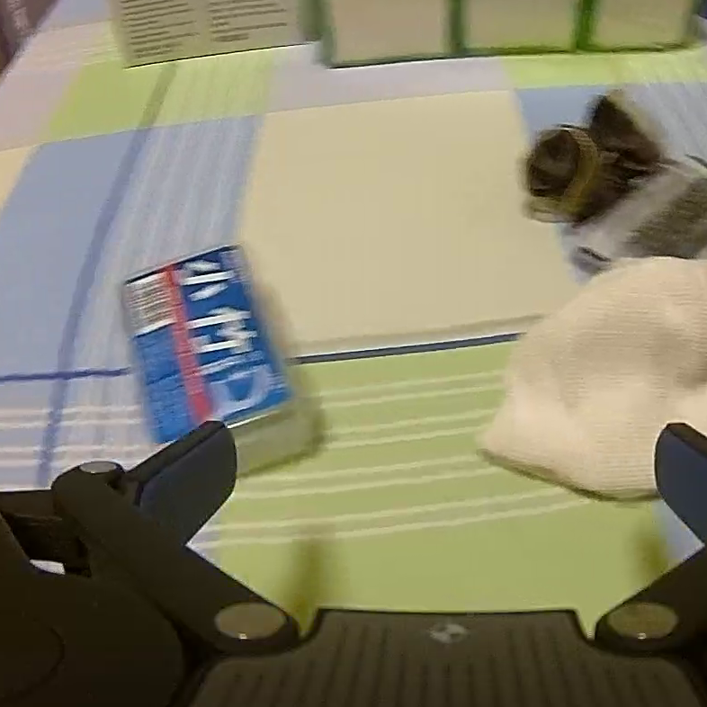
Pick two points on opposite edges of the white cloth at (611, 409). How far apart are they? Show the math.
Actual size ≈ 7.9 cm
Edge pixels: (597, 495), (638, 260)
Size in pixels = sqrt((638 - 597)^2 + (495 - 260)^2) = 239 px
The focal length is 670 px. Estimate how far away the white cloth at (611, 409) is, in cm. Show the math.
Depth = focal length * actual size / size in pixels = 670 * 7.9 / 239 = 22.1 cm
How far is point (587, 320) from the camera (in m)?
0.216
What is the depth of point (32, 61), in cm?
42.5
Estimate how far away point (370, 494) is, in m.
0.216
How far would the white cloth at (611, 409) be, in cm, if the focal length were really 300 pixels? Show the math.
Depth = focal length * actual size / size in pixels = 300 * 7.9 / 239 = 9.9 cm
